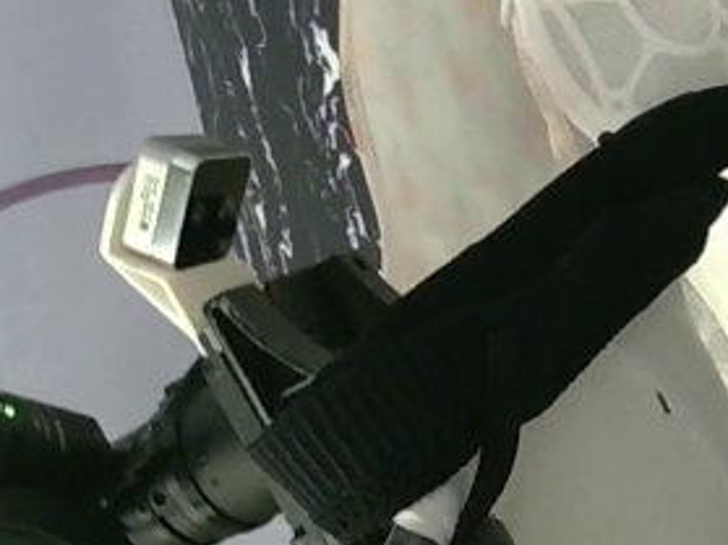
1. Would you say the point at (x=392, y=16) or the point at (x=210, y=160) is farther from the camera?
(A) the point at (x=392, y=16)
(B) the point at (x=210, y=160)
(A)
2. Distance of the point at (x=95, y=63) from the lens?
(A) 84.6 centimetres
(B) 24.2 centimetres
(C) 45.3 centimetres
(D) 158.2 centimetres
(A)
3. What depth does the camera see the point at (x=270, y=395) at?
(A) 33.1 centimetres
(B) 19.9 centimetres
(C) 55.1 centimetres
(A)
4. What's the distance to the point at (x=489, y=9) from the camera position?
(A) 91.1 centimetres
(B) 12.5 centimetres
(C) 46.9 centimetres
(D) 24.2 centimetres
(C)
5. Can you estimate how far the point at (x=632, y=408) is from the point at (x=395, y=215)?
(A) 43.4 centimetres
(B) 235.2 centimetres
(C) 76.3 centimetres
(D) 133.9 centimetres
(A)
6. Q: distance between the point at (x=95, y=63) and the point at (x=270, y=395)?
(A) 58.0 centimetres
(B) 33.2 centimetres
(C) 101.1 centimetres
(A)
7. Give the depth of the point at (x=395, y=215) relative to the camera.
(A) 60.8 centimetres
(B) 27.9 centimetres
(A)
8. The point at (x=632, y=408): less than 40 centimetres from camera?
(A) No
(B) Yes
(B)
